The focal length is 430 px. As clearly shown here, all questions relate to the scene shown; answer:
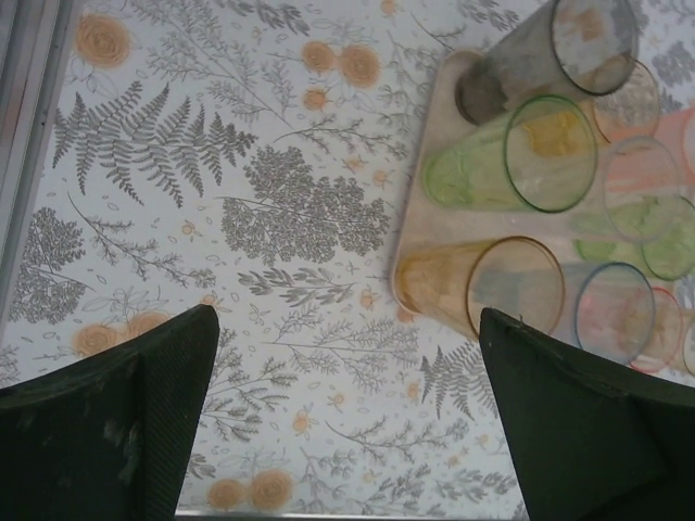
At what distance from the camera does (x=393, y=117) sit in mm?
411

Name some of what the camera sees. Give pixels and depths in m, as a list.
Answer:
- tray [417,233]: 0.421 m

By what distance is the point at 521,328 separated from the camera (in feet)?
0.39

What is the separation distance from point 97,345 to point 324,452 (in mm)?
224

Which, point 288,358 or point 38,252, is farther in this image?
point 288,358

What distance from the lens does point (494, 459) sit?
0.47 m

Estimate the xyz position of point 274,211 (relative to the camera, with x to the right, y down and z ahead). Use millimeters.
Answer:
(-62, -45, 381)

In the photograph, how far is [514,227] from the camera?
45.5 cm

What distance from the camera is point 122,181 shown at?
1.123 feet

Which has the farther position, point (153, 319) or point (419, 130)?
point (419, 130)

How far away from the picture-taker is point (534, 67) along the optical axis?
1.040 feet

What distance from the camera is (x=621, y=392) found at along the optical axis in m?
0.07

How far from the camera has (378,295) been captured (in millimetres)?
416

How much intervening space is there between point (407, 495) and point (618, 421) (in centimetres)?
42.6

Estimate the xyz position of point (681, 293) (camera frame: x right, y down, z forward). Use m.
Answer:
(0.439, 0.042, 0.546)

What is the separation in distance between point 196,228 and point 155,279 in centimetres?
5.4

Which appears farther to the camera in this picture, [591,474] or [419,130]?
[419,130]

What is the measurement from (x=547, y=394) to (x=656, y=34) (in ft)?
2.01
